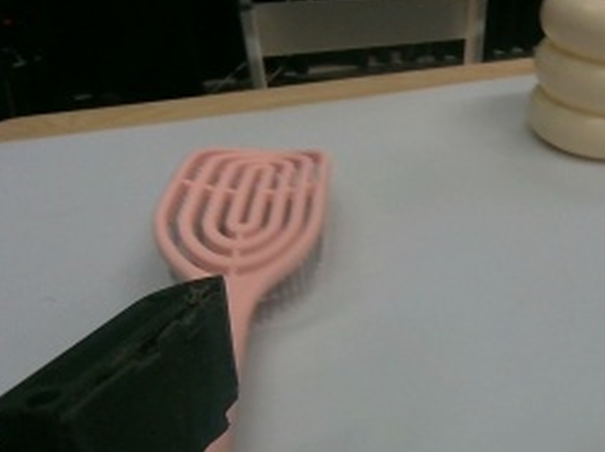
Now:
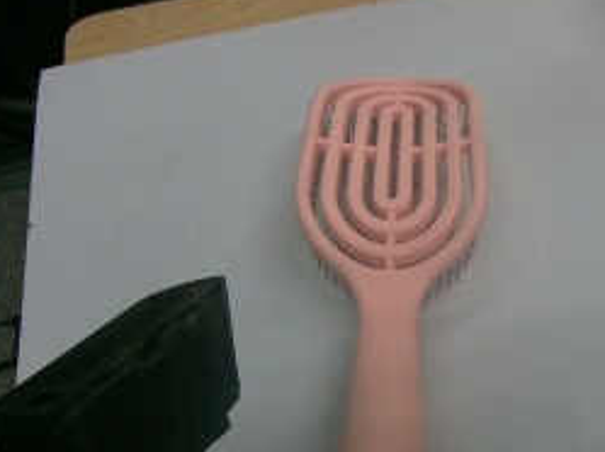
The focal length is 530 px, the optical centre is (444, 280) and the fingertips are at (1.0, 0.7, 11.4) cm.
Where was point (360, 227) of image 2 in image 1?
[211, 244]
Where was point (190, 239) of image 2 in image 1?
[61, 275]
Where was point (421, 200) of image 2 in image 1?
[268, 225]
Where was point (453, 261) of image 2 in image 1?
[290, 268]
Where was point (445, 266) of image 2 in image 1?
[283, 271]
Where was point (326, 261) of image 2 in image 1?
[175, 270]
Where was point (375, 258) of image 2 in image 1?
[220, 267]
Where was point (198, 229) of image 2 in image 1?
[70, 267]
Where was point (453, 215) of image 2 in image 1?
[293, 233]
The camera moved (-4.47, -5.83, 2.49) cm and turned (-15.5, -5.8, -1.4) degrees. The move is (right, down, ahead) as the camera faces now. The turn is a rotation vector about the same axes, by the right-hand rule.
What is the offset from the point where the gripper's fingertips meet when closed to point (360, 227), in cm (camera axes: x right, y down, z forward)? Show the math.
Same point in image 1: (211, 244)
Lens distortion: small
With the camera's turn undone = (211, 244) rotated by (15.5, 5.8, 1.4) degrees = (264, 93)
Disparity in y = 93 - 227 = -134 px
Pixels from centre = 93 - 280 = -187 px
Depth = (focal length * move down - pixels from centre * move ahead) / disparity = (530 * (-5.83) - (-187) * 2.49) / (-134) = (-3089.9 - (-465.63)) / (-134) = -2624.27 / (-134) = 19.6 cm
Right of the camera = (x - centre x) * depth / focal length = (360 - 444) * 19.6 / 530 = -3.1 cm
Down from the camera = (y - centre y) * depth / focal length = (227 - 280) * 19.6 / 530 = -2.0 cm
Offset = (right, down, depth) - fingertips = (-3.1, -2.0, 19.6) - (1.0, 0.7, 11.4) = (-4.1, -2.7, 8.2) cm
Between the fingers? no
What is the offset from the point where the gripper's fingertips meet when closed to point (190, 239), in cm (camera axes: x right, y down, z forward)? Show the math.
Same point in image 1: (61, 275)
Lens distortion: small
With the camera's turn undone = (61, 275) rotated by (15.5, 5.8, 1.4) degrees = (126, 124)
Disparity in y = 124 - 239 = -115 px
Pixels from centre = 124 - 280 = -156 px
Depth = (focal length * move down - pixels from centre * move ahead) / disparity = (530 * (-5.83) - (-156) * 2.49) / (-115) = (-3089.9 - (-388.44)) / (-115) = -2701.46 / (-115) = 23.5 cm
Right of the camera = (x - centre x) * depth / focal length = (190 - 444) * 23.5 / 530 = -11.3 cm
Down from the camera = (y - centre y) * depth / focal length = (239 - 280) * 23.5 / 530 = -1.8 cm
Offset = (right, down, depth) - fingertips = (-11.3, -1.8, 23.5) - (1.0, 0.7, 11.4) = (-12.3, -2.5, 12.1) cm
Between the fingers? no
